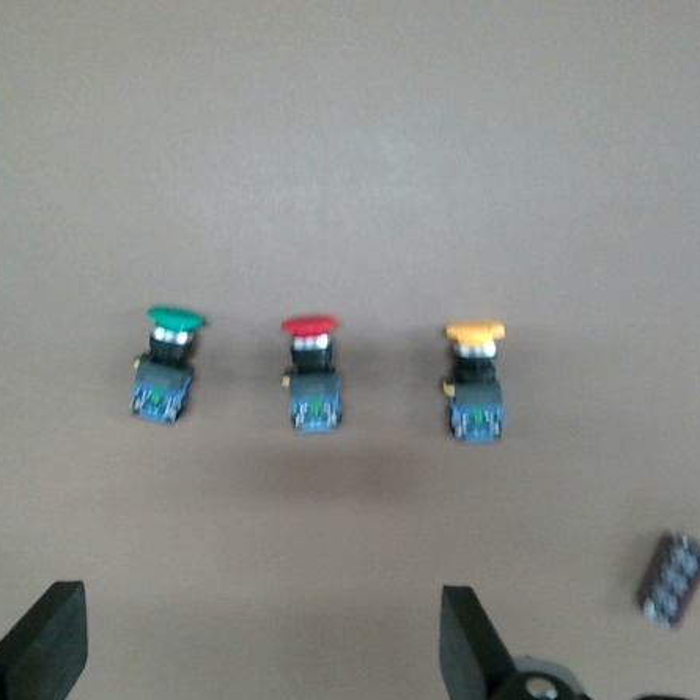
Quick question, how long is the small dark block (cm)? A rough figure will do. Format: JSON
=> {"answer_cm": 7}
